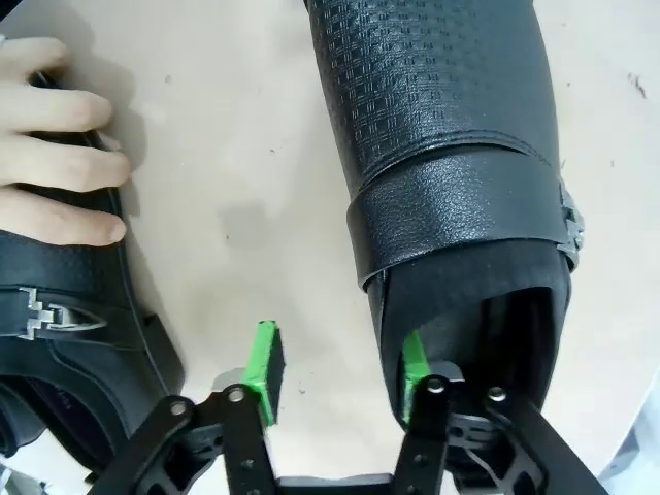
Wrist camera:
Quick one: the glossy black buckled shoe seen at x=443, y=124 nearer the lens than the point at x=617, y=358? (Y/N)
Y
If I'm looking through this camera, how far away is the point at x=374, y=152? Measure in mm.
about 96 mm
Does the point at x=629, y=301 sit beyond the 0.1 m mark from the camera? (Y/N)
Y
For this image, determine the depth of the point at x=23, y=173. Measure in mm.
about 114 mm
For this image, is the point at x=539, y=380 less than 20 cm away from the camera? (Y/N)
Y
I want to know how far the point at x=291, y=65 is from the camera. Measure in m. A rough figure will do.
about 0.14 m
